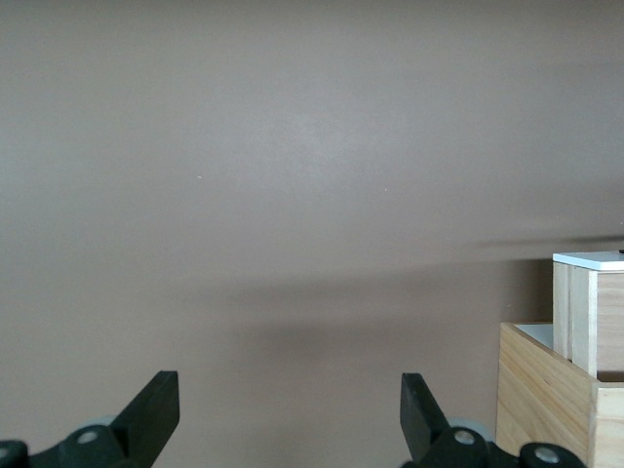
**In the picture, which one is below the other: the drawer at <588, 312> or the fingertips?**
the fingertips

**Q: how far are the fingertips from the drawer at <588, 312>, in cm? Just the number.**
37.6

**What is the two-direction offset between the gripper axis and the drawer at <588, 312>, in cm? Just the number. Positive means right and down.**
[29.7, 3.6]

